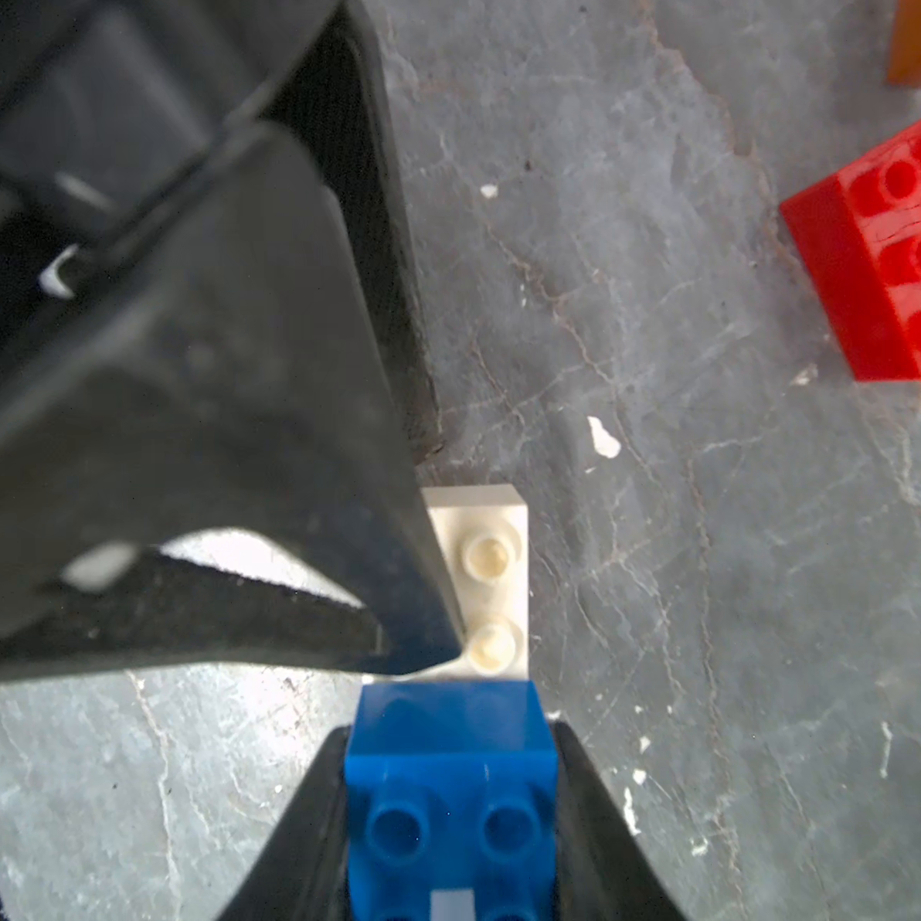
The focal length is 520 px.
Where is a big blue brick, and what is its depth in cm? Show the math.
Pixel: (449, 761)
Edge pixels: (348, 801), (555, 801)
Size in the image = 555 − 348 = 207 px
Physical size ≈ 3.1 cm
Depth = focal length × physical size ÷ size in the image = 520 × 3.1 ÷ 207 = 7.8 cm
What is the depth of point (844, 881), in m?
0.149
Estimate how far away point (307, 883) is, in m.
0.062
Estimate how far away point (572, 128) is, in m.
0.126
